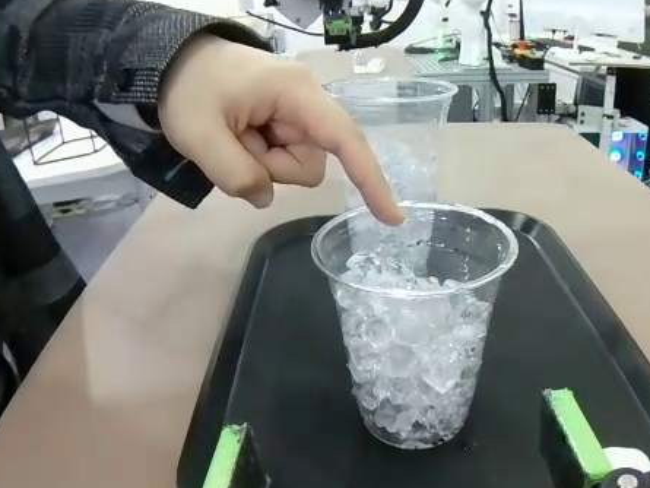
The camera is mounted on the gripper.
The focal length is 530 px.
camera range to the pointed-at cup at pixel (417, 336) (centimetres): 21.5
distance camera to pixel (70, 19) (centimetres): 31.3
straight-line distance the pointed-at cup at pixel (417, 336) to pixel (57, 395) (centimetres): 25.3
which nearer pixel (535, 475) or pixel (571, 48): pixel (535, 475)
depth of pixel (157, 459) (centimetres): 26.8
